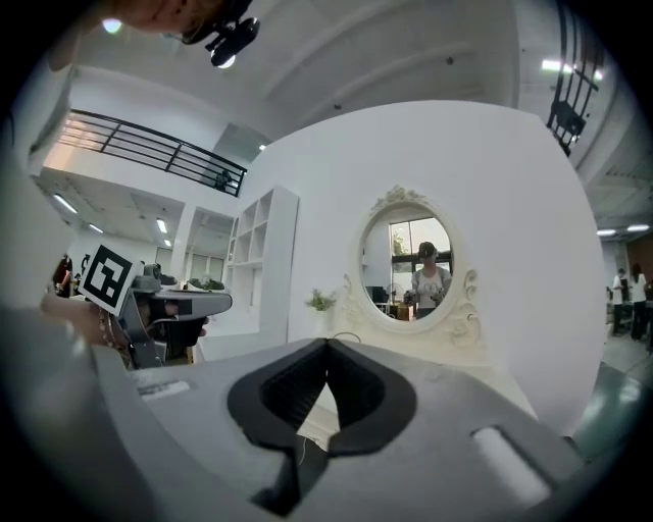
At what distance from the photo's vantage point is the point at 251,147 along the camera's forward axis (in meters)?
4.04

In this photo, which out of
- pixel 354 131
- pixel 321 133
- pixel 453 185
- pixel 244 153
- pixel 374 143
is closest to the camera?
pixel 453 185

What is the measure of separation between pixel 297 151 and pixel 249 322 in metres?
1.95

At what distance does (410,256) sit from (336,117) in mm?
1669

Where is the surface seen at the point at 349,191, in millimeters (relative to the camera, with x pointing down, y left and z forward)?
(-473, -143, 977)

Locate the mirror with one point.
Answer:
(417, 267)

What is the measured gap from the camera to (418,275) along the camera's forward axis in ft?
2.13

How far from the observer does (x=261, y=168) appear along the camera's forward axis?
2.44 meters

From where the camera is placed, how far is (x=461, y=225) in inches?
20.56

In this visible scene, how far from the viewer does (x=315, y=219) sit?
45.21 inches

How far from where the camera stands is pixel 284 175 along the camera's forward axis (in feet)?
5.57

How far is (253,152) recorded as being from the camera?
4.12m

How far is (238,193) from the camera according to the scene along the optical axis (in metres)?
3.23

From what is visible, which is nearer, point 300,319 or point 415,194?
point 415,194

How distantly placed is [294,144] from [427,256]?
214.6 centimetres

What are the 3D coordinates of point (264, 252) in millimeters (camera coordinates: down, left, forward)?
(-67, 461, 1074)

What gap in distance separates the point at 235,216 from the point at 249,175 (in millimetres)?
966

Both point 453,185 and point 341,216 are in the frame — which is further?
point 341,216
